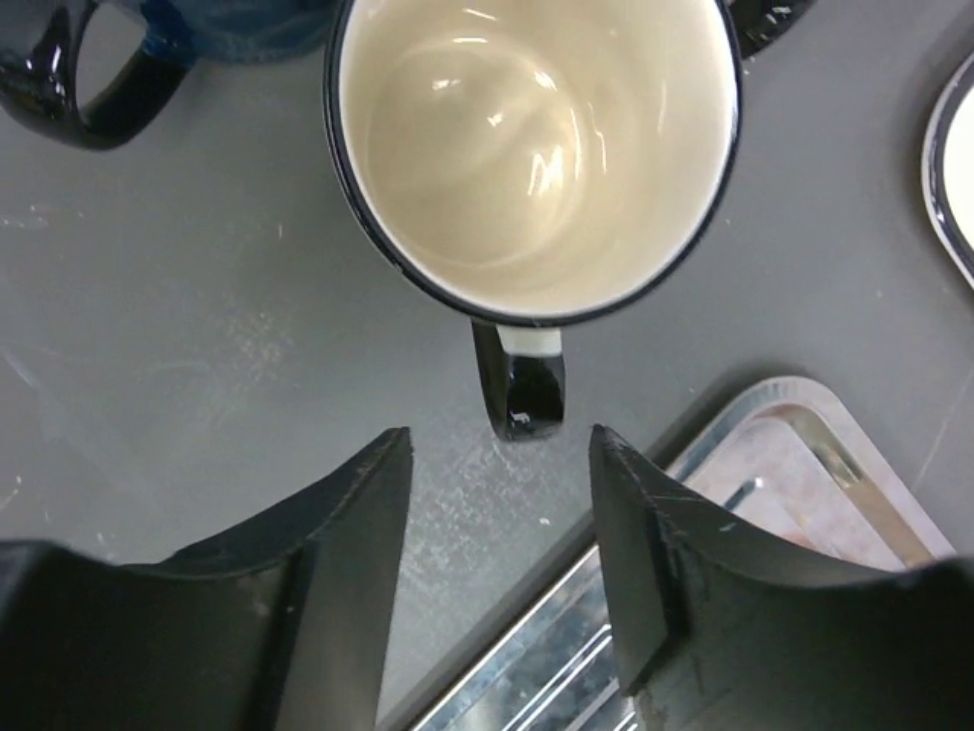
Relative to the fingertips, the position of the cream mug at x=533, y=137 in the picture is higher.
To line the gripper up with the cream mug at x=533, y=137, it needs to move 1cm right.
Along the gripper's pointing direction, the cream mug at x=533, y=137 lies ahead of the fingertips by 10cm.
